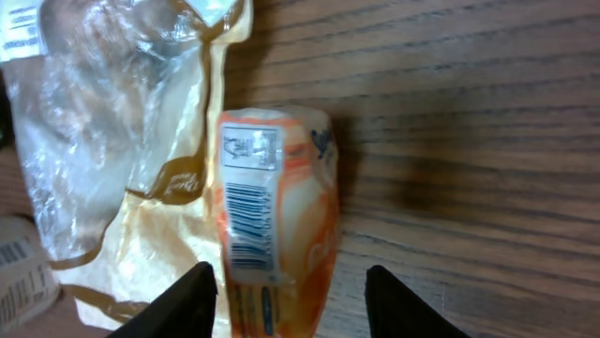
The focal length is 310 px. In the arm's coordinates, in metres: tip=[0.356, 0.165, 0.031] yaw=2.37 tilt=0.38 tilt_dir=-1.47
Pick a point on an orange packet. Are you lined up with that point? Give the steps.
Orange packet: at (277, 216)
Going straight down, the gripper lands at: (296, 279)
Error right in the image ≈ -0.002 m
Error up in the image ≈ 0.024 m
Image right, in the arm's axes = (cos(yaw), sin(yaw)) = (cos(2.37), sin(2.37)) = (-0.717, 0.697)
Image up, in the arm's axes = (-sin(yaw), cos(yaw)) = (-0.697, -0.717)
Move = error right × image right + error up × image up = -0.002 × (-0.717, 0.697) + 0.024 × (-0.697, -0.717) = (-0.015, -0.019) m
Goal = tip + move = (0.356, 0.165) + (-0.015, -0.019) = (0.341, 0.146) m
Distance to move = √((-0.015)² + (-0.019)²) = 0.024 m
Lined up (within 0.02 m)? 0.024 ≥ 0.02, so no
